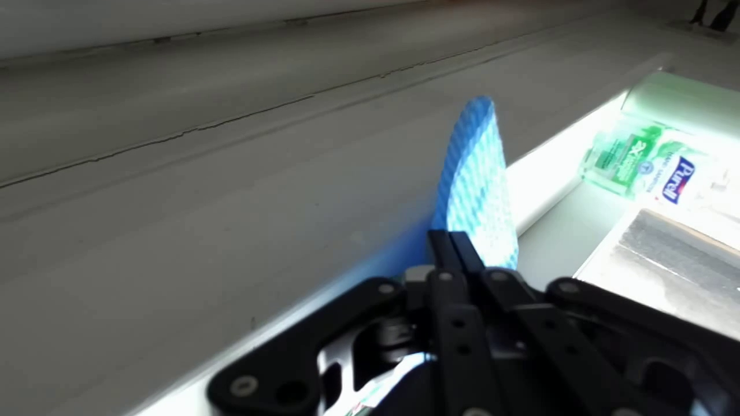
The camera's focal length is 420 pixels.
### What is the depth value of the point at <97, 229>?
~8.4 inches

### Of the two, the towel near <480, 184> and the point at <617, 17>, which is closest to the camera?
The towel near <480, 184>

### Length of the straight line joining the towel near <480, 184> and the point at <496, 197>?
~0.8 inches

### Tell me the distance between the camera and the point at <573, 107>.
~14.3 inches

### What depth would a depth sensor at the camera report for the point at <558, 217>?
~16.4 inches

